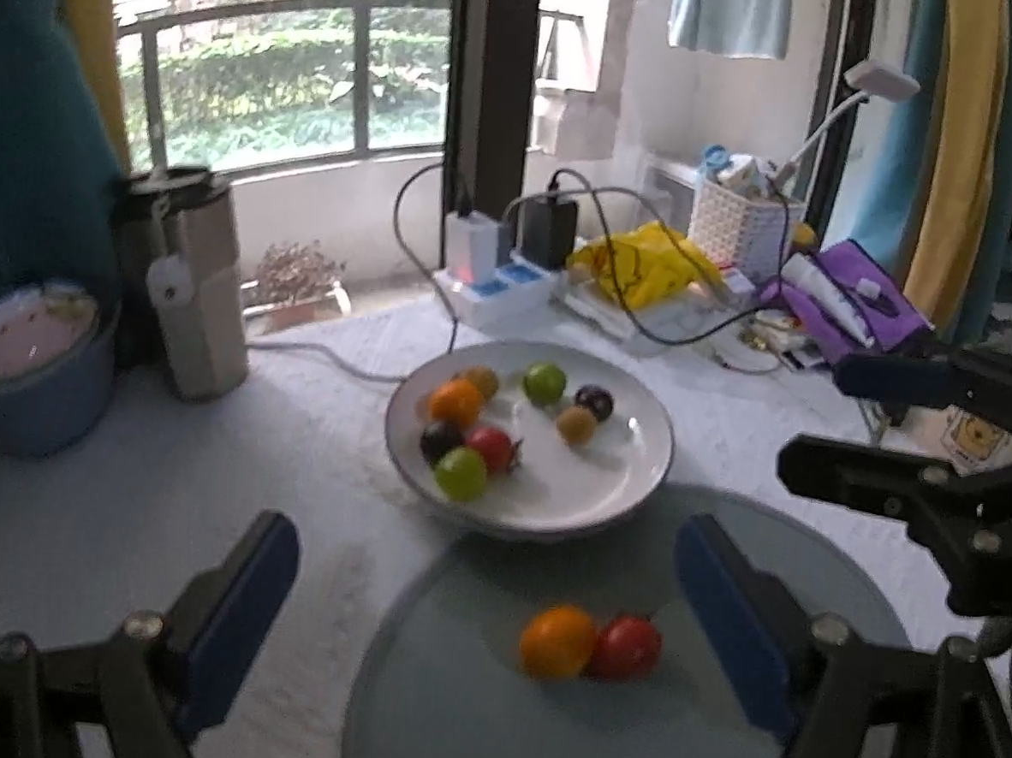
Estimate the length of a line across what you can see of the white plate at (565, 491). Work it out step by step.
Physical span ~ 17.4 cm
Edge pixels: (386, 440), (673, 440)
Span in pixels = 673 - 386 = 287 px
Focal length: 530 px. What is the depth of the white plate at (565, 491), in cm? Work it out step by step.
Depth = focal length * physical span / span in pixels = 530 * 17.4 / 287 = 32.1 cm
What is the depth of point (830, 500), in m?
0.12
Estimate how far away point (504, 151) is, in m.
0.51
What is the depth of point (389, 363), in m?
0.41
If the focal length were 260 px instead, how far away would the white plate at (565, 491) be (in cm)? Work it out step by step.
Depth = focal length * physical span / span in pixels = 260 * 17.4 / 287 = 15.8 cm
